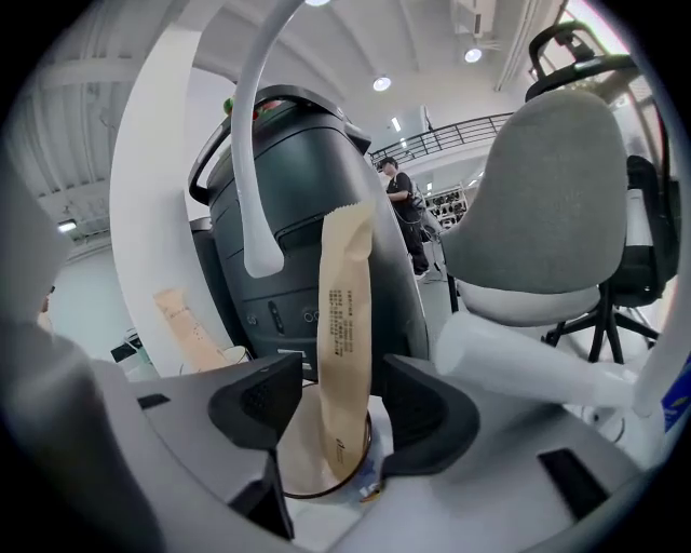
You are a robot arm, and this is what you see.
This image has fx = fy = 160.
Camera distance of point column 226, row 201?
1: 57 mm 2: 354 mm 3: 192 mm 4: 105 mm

2

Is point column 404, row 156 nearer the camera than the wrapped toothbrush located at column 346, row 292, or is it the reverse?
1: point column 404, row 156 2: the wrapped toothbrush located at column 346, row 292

2

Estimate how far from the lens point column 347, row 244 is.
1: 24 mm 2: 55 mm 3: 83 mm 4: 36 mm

3

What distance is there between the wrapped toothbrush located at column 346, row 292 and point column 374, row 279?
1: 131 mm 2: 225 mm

2

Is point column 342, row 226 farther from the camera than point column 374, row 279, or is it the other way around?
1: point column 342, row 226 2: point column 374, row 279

2

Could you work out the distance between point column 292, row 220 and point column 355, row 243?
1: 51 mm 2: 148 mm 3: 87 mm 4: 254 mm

4

